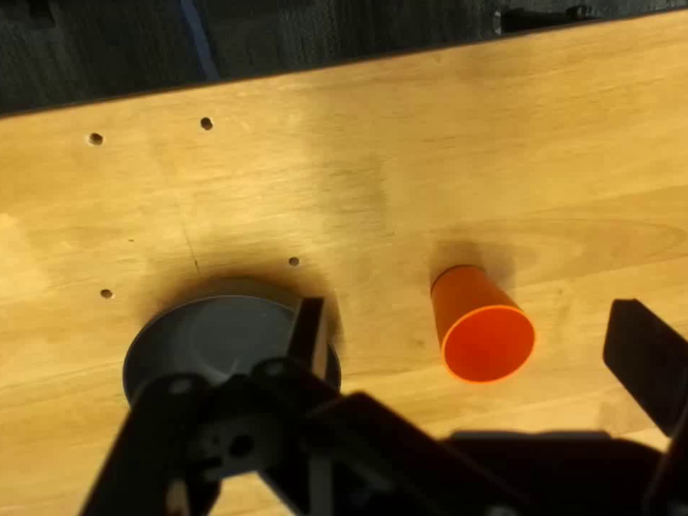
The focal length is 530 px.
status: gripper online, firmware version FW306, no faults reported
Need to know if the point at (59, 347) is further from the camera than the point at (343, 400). yes
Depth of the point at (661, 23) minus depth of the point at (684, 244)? -9.4 cm
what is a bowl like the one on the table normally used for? it's normally used for holding or serving food.
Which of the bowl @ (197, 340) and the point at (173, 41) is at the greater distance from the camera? the point at (173, 41)
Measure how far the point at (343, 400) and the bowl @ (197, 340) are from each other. 40.8 cm
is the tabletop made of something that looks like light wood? yes, it has a light wood grain look.
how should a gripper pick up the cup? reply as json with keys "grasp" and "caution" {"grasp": "close the fingers gently around the sides of the cup", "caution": "don't squeeze hard or it could bend or slip"}
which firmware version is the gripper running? the gripper is running firmware version FW306.
